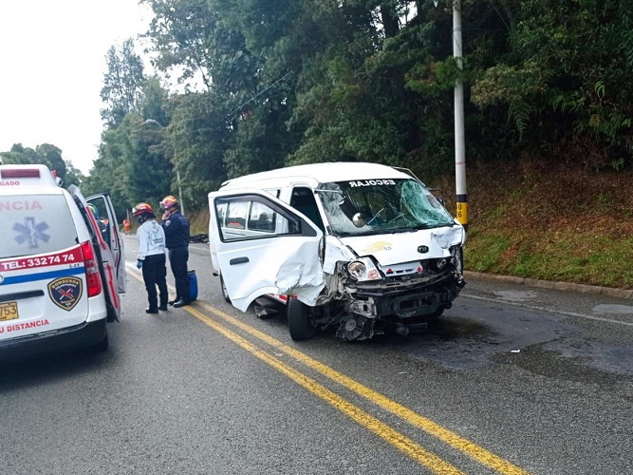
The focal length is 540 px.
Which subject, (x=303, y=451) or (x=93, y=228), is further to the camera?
(x=93, y=228)

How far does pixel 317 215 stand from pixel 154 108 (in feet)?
141

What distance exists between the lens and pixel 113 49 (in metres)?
68.7

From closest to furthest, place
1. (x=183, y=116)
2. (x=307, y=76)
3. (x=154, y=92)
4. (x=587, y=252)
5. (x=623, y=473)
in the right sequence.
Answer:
(x=623, y=473)
(x=587, y=252)
(x=307, y=76)
(x=183, y=116)
(x=154, y=92)

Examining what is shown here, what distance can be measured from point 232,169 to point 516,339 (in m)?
23.2

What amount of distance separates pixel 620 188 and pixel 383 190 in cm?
673

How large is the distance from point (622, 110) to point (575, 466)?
9357 mm

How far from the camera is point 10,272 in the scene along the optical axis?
532 centimetres

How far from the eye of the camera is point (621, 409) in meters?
3.93

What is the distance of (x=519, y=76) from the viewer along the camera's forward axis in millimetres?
10301

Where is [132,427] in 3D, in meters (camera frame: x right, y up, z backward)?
(-1.44, -1.49, -4.25)

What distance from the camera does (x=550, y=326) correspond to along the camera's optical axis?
6.38 m

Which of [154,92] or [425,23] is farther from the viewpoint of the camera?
[154,92]

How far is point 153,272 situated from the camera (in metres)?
8.58

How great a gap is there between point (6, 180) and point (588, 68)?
10245mm

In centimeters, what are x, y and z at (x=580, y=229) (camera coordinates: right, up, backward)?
(507, 15, -1033)

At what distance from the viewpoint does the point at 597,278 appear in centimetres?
848

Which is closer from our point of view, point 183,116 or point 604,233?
point 604,233

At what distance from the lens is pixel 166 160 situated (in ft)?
151

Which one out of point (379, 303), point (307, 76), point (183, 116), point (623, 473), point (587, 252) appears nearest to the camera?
point (623, 473)

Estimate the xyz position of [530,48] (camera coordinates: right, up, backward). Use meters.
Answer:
(4.25, 3.73, -10.65)

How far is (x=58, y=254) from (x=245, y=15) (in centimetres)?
1549

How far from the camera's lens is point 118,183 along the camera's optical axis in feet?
174
